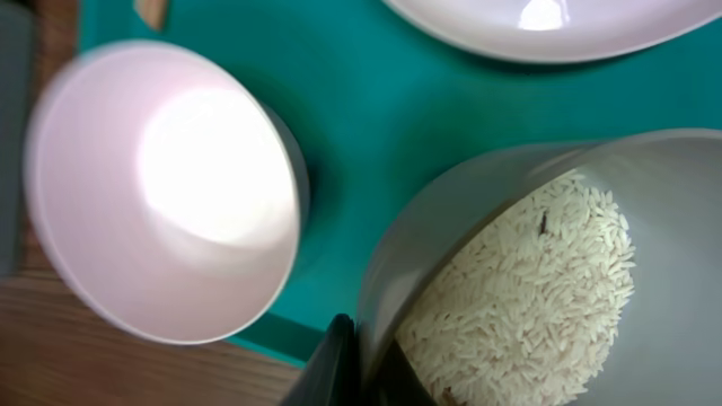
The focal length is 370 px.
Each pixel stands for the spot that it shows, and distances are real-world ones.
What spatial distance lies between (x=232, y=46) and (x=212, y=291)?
114mm

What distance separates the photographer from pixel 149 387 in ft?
0.745

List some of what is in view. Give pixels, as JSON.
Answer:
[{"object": "pale green-rimmed bowl", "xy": [452, 214]}]

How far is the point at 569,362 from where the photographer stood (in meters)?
0.129

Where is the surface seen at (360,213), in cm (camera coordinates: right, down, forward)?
(0.1, 0.6, 17.7)

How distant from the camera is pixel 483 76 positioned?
0.512ft

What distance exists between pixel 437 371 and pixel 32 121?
0.250m

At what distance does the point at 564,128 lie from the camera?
0.154 metres

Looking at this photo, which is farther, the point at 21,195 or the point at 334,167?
the point at 21,195

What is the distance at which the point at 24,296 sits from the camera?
0.231m

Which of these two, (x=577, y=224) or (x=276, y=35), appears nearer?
(x=577, y=224)

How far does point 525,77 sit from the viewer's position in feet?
0.503

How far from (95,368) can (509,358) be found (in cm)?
25.0

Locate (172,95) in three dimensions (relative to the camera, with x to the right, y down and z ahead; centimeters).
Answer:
(-8.2, -4.7, 16.0)

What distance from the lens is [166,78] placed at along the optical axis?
147mm

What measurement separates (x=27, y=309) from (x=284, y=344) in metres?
0.179

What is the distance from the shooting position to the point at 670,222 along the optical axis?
0.111m

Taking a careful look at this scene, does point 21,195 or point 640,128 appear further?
point 21,195
